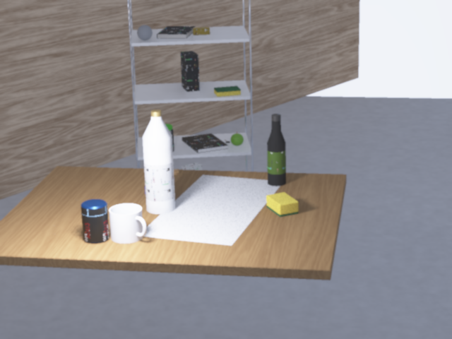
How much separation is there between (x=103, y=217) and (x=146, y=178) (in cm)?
25.7

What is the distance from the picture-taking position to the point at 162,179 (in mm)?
3010

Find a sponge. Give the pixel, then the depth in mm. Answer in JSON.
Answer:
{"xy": [282, 204], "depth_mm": 2986}

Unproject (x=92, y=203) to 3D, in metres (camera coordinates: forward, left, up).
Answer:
(2.827, 0.375, -0.096)

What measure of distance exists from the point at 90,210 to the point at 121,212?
4.68 inches

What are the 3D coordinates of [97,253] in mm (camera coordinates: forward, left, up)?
(2766, 353, -232)

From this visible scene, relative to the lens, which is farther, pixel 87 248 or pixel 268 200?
pixel 268 200

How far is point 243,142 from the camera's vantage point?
468.3 cm

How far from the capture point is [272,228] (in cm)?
291.1

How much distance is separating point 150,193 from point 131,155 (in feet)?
10.817

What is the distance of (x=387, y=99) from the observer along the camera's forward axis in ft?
24.469

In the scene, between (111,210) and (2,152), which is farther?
(2,152)

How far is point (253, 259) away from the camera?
2.701 metres

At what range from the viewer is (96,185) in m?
3.312

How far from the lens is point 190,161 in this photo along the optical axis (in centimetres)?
615.7

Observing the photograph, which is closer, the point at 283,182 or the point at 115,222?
the point at 115,222

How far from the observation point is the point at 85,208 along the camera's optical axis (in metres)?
2.805

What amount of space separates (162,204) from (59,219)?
1.026 ft
